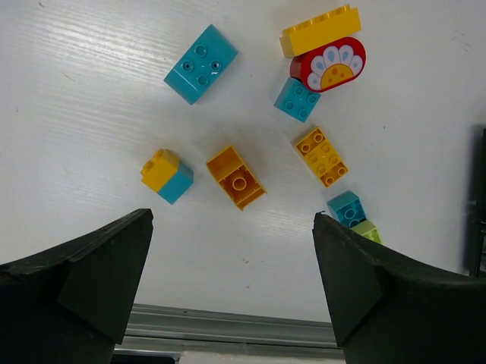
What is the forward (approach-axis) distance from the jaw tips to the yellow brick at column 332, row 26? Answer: 7.3in.
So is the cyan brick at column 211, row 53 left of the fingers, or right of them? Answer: Left.
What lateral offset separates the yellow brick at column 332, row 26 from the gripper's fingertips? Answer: Right 3.2in.
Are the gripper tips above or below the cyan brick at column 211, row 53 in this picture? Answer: Below.
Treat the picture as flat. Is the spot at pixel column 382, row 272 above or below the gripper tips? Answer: Below.
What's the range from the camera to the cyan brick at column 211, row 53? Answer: 9.5in.
